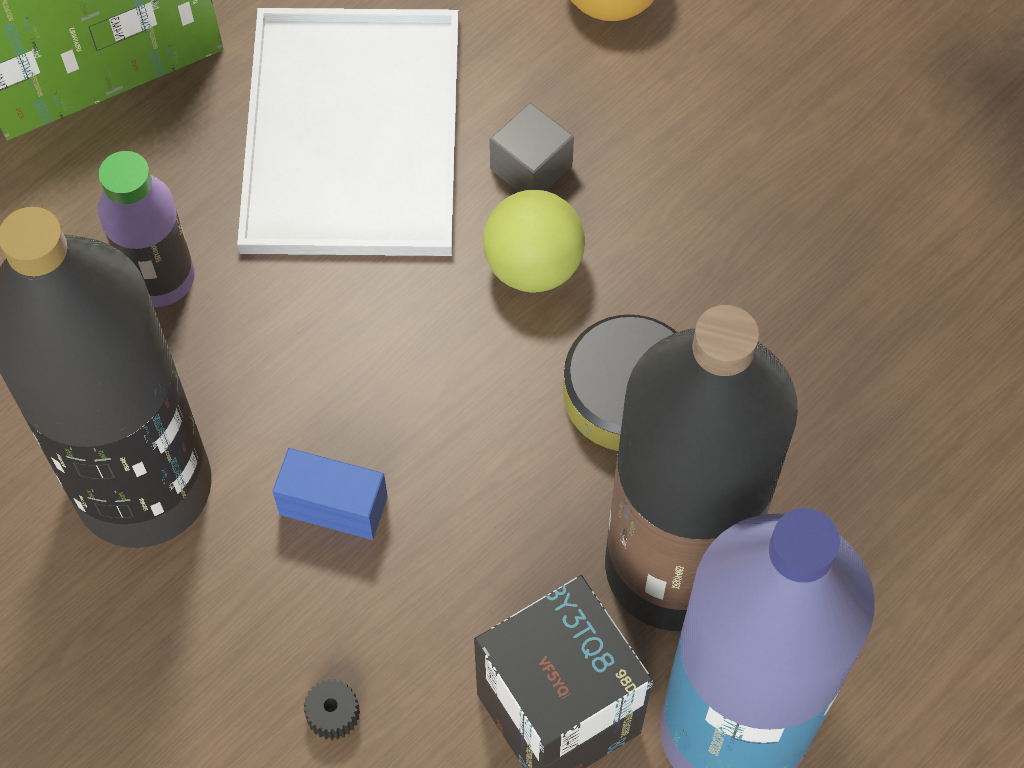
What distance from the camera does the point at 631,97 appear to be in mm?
1327

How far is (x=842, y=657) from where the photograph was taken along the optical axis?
2.961 ft

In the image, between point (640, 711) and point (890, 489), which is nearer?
point (640, 711)

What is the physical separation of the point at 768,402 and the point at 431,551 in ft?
1.039

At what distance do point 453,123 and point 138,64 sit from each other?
0.728 feet

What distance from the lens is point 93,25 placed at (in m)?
1.255

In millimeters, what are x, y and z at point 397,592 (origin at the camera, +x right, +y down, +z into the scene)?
(-70, 128, 1168)

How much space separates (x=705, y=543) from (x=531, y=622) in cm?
10.6

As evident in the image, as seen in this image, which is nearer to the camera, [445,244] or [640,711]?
[640,711]

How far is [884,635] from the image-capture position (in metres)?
1.156

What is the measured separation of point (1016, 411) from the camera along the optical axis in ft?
4.009

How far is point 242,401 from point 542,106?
0.983 ft

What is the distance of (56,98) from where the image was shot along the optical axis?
1299mm

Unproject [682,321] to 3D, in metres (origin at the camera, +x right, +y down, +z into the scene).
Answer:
(0.112, -0.041, 1.250)

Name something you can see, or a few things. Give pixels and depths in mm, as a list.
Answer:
- gear (327, 700): 1122 mm

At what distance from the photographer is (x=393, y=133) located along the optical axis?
131.1cm

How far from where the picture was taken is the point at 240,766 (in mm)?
1121

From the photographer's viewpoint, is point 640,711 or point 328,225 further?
point 328,225
